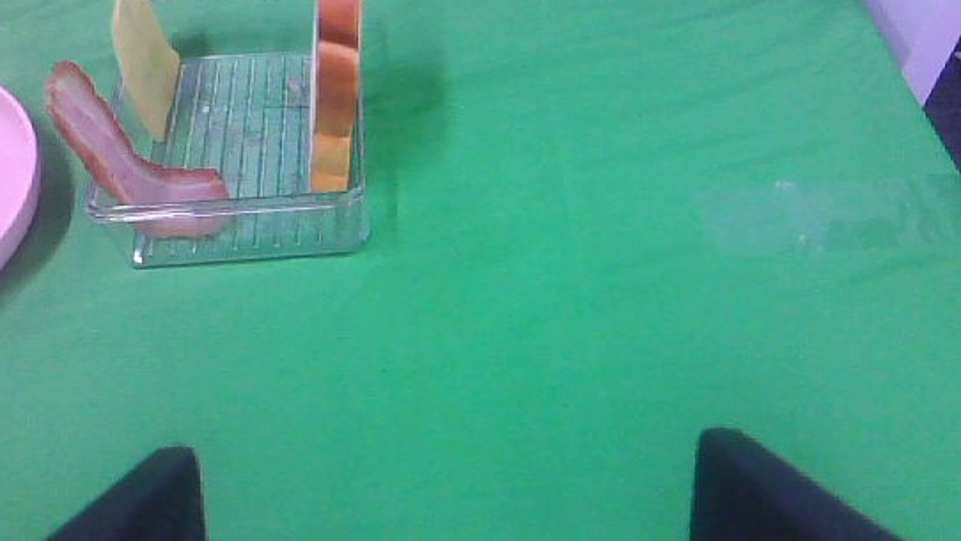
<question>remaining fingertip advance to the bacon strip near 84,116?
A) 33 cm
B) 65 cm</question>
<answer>A</answer>
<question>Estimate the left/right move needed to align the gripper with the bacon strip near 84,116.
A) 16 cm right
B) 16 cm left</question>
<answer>B</answer>
